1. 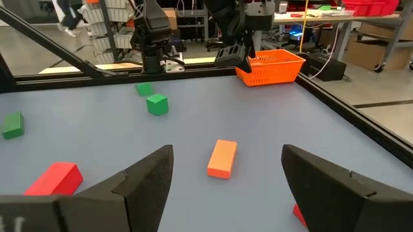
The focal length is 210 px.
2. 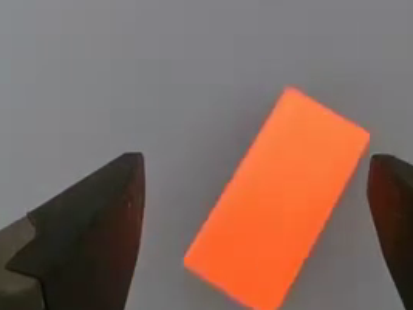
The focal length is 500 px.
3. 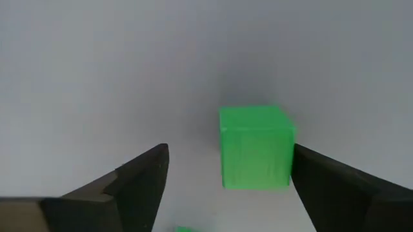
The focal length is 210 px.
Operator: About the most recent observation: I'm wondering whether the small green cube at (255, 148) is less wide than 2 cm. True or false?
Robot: false
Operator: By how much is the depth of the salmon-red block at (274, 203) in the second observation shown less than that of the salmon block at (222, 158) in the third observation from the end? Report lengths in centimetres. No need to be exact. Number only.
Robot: 14
